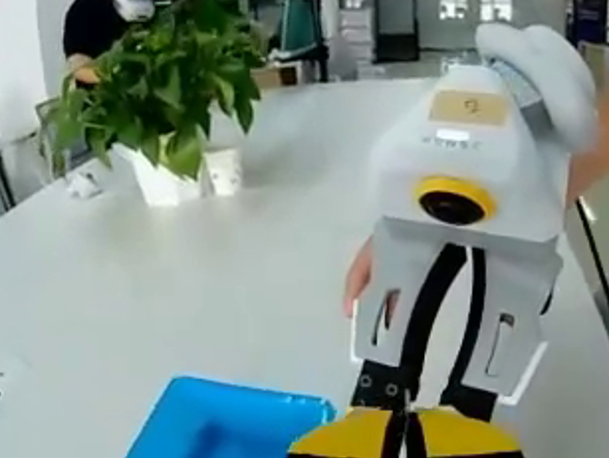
Q: between the spot at pixel (352,375) and the spot at pixel (502,68) which is further from camera
A: The spot at pixel (352,375).
Q: Find the distance between the spot at pixel (403,183) and the camera.
A: 13.8 centimeters.
Q: In this image, which is closer: the spot at pixel (125,18) or the spot at pixel (256,419)?
A: The spot at pixel (256,419).
Q: At what distance from the camera does the spot at pixel (163,318) appear?
A: 43.1 centimeters.
